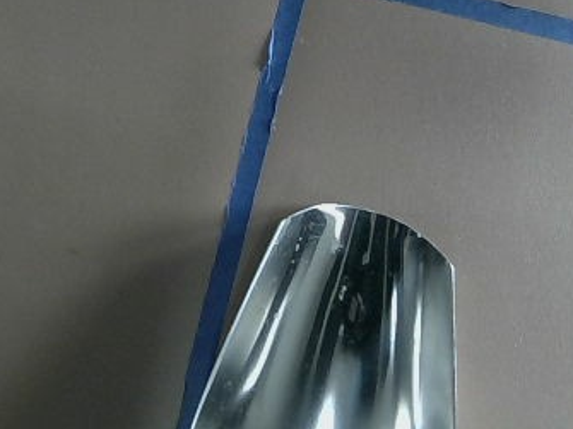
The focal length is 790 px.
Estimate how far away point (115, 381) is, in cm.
32.2
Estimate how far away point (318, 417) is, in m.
0.30
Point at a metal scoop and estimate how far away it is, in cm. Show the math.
Position in the image: (325, 414)
Edges: (207, 384), (454, 384)
Size in pixels = 454 − 207 = 247 px
Real size ≈ 9.2 cm
Depth = focal length × real size ÷ size in pixels = 790 × 9.2 ÷ 247 = 29.4 cm
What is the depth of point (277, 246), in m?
0.31
